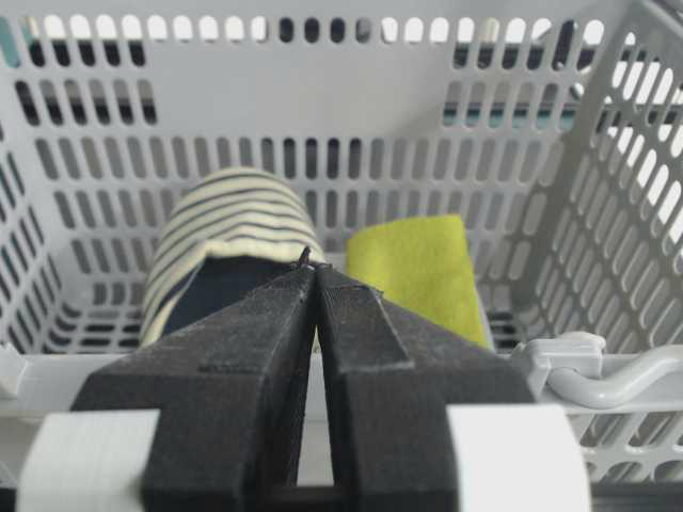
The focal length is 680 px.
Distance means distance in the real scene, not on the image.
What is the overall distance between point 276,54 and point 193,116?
0.076 metres

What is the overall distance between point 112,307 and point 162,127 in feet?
0.562

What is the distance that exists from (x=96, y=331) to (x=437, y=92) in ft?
1.081

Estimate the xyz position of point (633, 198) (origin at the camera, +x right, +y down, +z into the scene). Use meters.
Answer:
(0.181, -0.031, 0.402)

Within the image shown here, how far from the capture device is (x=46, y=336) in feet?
1.728

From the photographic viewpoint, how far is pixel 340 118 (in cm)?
48.1

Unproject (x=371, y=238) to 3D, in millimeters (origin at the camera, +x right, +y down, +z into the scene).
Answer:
(28, -9, 449)

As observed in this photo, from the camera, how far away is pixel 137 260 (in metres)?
0.574

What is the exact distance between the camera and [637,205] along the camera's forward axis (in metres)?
0.396

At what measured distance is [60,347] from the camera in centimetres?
53.2

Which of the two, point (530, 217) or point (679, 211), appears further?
point (530, 217)

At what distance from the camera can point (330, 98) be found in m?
0.470

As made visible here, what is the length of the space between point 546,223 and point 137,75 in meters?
0.320

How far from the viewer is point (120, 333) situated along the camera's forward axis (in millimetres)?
544

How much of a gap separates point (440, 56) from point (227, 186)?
17.0 centimetres

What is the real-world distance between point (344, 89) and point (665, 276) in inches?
9.24

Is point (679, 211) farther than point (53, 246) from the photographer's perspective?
No

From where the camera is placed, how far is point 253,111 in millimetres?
476

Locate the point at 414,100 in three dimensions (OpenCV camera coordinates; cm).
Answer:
(5.9, -10.5, 47.2)

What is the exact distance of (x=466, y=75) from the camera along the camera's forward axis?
45.7 cm
